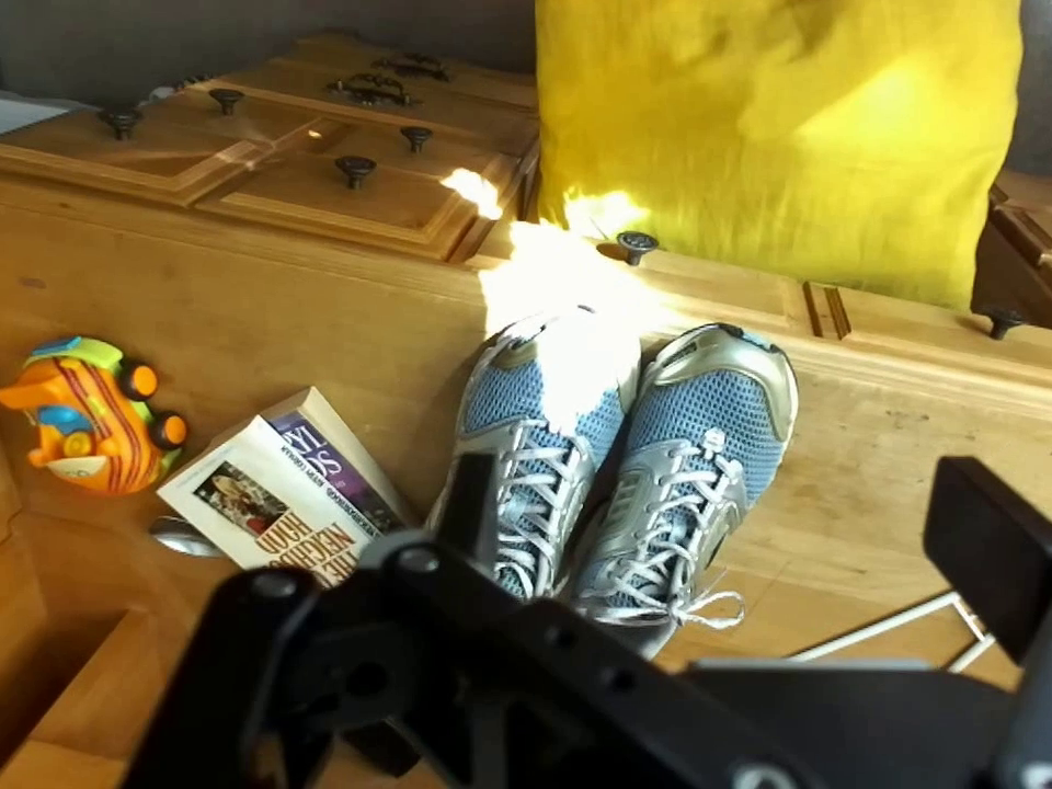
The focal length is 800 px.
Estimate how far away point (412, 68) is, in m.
1.033
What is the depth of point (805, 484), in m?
0.559
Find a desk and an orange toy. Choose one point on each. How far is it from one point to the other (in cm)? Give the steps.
Desk: at (871, 481), depth ≈ 55.0 cm
Orange toy: at (96, 422), depth ≈ 55.9 cm
Offset in the image plane ≈ 53.6 cm
Depth offset = 55.9 − 55.0 = 0.9 cm
Distance = √(offset in the image plane² + depth offset²) = √(53.6² + 0.9²) = 53.6 cm
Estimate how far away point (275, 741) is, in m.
0.086
